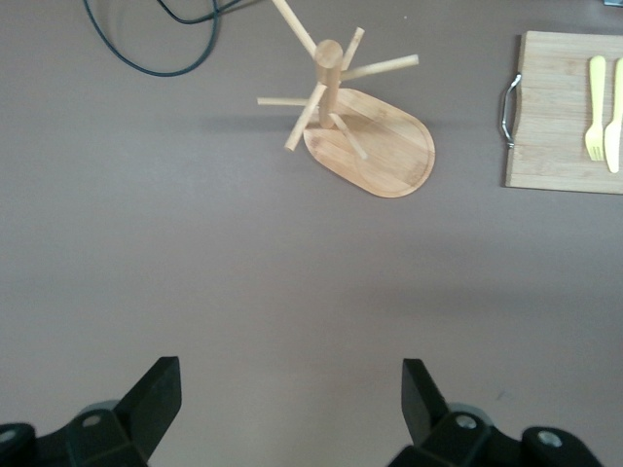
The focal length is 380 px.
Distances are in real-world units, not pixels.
how far point column 577, row 237 from point column 27, row 120
Answer:
Around 93.2 cm.
What is the true 3D distance from point column 594, row 217 to point column 305, row 368?
Answer:
Around 54.5 cm.
Along the viewing direction, how far away is point column 27, row 120?
Answer:
Around 61.8 cm.
the depth at point column 24, row 18?
Answer:
Around 60.3 cm.
the depth at point column 594, row 217?
Answer:
Around 61.8 cm.
